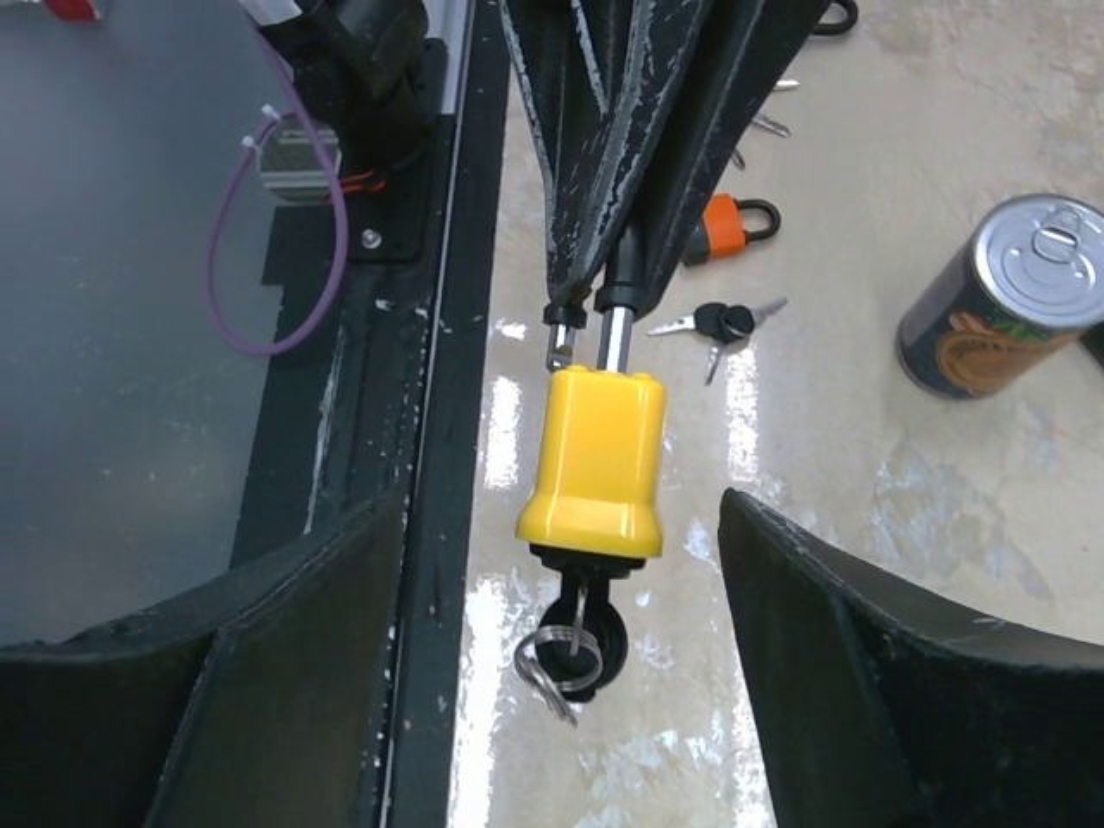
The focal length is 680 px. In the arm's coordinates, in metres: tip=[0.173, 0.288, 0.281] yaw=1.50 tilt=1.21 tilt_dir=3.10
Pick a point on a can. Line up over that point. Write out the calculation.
Can: at (1018, 294)
Going straight down, the gripper lands at: (559, 506)
Error right in the picture: about 0.207 m
Error up in the picture: about 0.133 m
Picture right, in the arm's axes = (cos(yaw), sin(yaw)) = (cos(1.50), sin(1.50)) = (0.071, 0.997)
Picture up, in the arm's axes = (-sin(yaw), cos(yaw)) = (-0.997, 0.071)
Move = error right * picture right + error up * picture up = 0.207 * (0.071, 0.997) + 0.133 * (-0.997, 0.071) = (-0.118, 0.216) m
Target = tip + move = (0.173, 0.288) + (-0.118, 0.216) = (0.055, 0.504) m
Length of the move = sqrt((-0.118)^2 + 0.216^2) = 0.246 m
Lined up before moving (within 0.02 m)? 0.246 >= 0.02, so no
